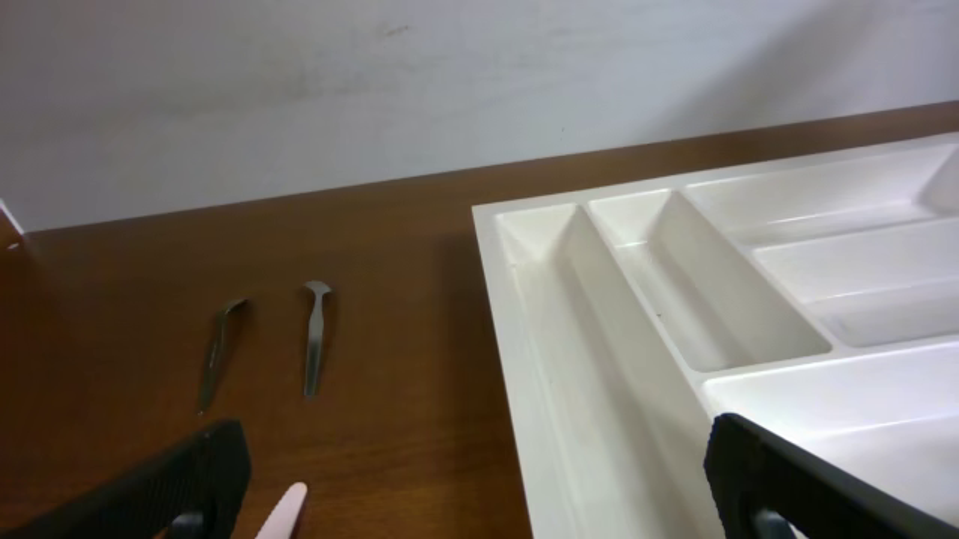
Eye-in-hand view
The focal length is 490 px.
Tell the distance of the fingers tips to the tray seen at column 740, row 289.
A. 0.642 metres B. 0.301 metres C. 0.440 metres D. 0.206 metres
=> B.
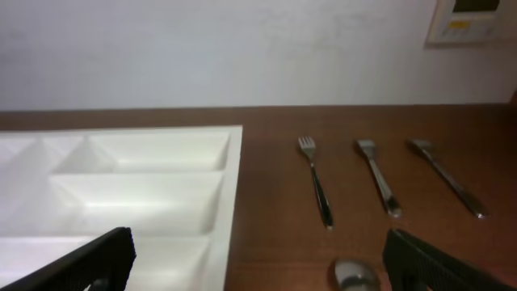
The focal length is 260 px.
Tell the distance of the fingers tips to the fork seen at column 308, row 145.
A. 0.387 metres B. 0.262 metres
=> A.
